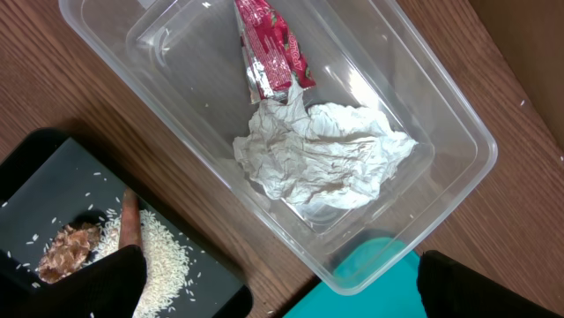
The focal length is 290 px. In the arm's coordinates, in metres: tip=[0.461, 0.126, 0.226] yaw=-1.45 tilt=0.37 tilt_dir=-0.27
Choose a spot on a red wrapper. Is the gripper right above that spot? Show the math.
Red wrapper: pixel (275, 60)
Spot straight below the gripper: (254, 173)
Gap right in the image ≈ 0.020 m
Gap up in the image ≈ 0.107 m
Image right, in the arm's axes = (cos(yaw), sin(yaw)) = (cos(-1.45), sin(-1.45)) = (0.121, -0.993)
Image up, in the arm's axes = (-sin(yaw), cos(yaw)) = (0.993, 0.121)
Move = gap right × image right + gap up × image up = 0.020 × (0.121, -0.993) + 0.107 × (0.993, 0.121) = (0.109, -0.007) m
Target = tip + move = (0.461, 0.126) + (0.109, -0.007) = (0.570, 0.119) m
Length of the move = √(0.109² + (-0.007)²) = 0.109 m
Lined up (within 0.02 m)? 0.109 ≥ 0.02, so no
